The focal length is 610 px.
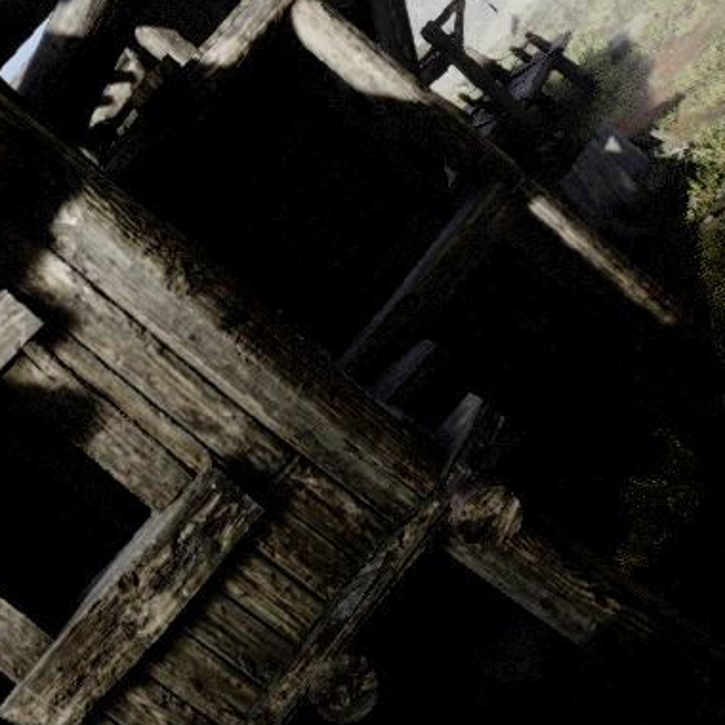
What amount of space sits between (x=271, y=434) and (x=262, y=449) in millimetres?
84

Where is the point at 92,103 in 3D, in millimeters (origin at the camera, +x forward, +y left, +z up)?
(4885, 2301, 2189)

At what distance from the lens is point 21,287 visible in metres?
2.70

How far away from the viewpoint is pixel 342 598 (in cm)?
299

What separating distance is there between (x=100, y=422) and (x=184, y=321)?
1.94 ft

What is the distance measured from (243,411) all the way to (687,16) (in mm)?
15727

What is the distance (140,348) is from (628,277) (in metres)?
4.69

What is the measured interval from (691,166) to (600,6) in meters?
15.6

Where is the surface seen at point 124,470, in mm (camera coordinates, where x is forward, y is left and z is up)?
(2809, 1088, -480)

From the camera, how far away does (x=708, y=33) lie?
1196cm

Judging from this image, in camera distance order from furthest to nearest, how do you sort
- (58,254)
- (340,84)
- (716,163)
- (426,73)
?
1. (426,73)
2. (340,84)
3. (716,163)
4. (58,254)

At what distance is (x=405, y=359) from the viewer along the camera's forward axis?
4783 mm

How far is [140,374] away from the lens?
9.23 feet

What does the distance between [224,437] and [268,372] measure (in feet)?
1.26

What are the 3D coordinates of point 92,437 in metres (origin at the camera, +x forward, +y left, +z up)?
(2.78, 1.23, -0.33)

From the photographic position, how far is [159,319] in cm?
277

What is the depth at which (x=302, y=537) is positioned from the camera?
304 centimetres

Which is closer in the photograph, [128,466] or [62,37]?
[128,466]

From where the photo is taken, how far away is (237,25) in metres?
4.92

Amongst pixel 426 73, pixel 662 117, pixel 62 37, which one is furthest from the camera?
pixel 426 73

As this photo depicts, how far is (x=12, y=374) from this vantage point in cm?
270

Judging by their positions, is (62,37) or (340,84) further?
(340,84)
